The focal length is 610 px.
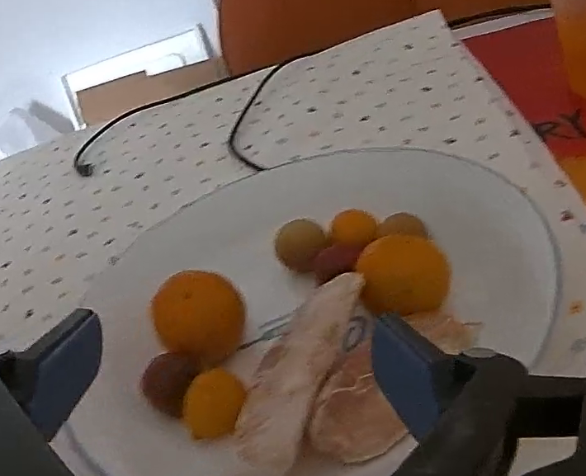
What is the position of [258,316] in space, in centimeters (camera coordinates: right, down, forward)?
(-1.6, 3.7, 28.7)

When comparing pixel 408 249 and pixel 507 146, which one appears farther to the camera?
pixel 507 146

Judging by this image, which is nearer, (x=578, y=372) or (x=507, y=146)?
(x=578, y=372)

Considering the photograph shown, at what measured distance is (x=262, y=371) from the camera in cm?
23.5

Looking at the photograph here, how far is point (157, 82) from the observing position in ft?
5.66

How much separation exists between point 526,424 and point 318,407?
5.01 inches

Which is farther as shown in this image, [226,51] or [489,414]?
[226,51]

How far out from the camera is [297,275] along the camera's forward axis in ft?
0.98

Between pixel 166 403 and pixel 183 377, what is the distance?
1.3 cm

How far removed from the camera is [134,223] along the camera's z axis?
0.41 meters

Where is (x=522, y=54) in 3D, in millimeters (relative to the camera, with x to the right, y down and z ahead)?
(184, -141, 450)

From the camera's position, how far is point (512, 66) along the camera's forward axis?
17.26 inches

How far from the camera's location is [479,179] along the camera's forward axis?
26.7 centimetres

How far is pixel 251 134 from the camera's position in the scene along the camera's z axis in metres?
0.47

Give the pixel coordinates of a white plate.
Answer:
(503, 207)

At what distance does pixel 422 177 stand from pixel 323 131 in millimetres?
154

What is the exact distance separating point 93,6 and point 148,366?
1651mm

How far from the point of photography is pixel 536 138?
13.38 inches
